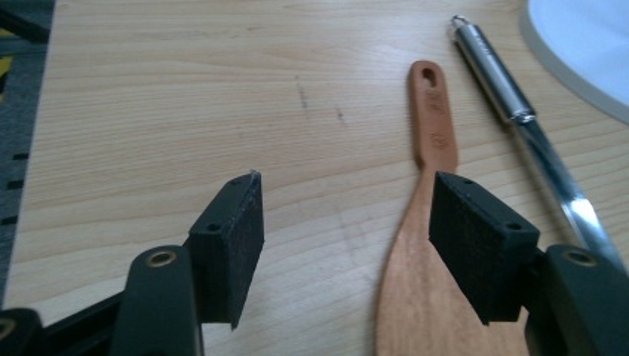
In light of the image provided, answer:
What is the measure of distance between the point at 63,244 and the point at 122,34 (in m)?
0.15

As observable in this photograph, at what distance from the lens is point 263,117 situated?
0.20 meters

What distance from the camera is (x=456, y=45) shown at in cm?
26.4

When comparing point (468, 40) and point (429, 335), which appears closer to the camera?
point (429, 335)

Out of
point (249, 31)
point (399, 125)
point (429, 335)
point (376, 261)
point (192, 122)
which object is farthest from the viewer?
point (249, 31)

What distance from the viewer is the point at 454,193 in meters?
0.09

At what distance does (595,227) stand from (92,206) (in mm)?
259

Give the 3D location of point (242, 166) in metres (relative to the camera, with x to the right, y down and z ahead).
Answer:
(-0.040, -0.006, 0.176)

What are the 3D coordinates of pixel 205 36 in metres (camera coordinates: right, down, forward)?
(-0.078, -0.101, 0.227)

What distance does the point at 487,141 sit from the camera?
212 mm

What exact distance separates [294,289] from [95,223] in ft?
0.32

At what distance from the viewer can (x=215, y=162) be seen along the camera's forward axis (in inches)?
6.90

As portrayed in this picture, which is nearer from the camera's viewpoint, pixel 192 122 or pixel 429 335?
pixel 429 335

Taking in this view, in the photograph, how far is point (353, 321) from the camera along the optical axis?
0.468 ft

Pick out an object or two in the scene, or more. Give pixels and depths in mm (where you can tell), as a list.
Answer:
- wooden spatula (423,223)
- steel turner (519,126): 207 mm

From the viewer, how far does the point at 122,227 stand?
0.492 feet

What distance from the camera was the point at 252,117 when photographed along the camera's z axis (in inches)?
7.66

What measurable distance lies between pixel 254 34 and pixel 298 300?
188 mm
